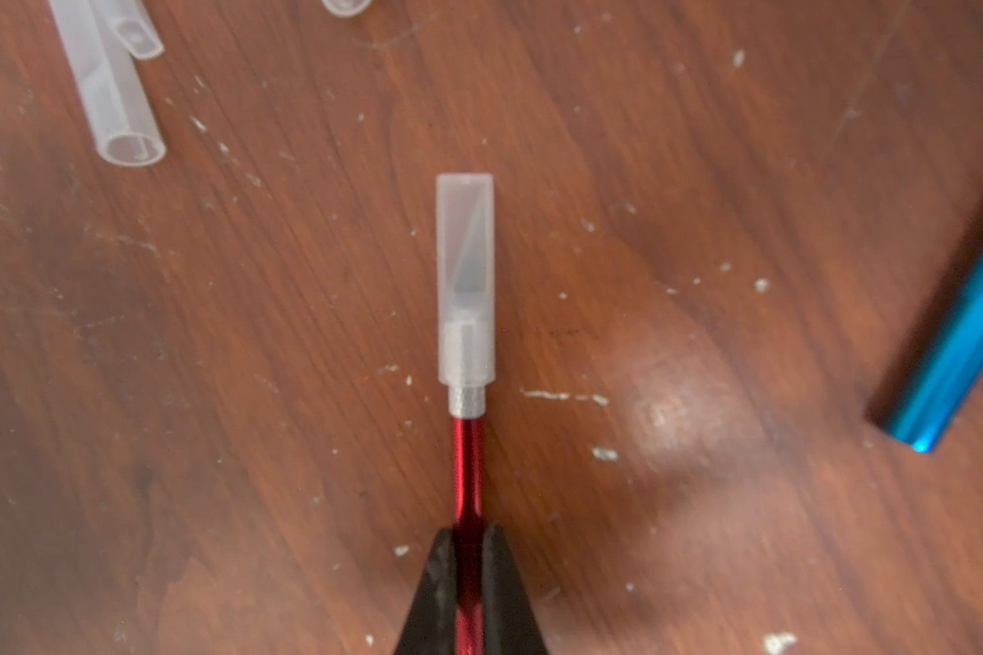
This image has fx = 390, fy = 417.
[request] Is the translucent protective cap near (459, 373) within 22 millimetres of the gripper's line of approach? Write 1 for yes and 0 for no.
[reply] 0
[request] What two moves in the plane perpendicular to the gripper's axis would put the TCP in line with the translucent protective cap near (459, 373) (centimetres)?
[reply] left by 0.3 centimetres; up by 3.9 centimetres
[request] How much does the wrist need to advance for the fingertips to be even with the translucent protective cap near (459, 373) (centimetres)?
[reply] 0.9 centimetres
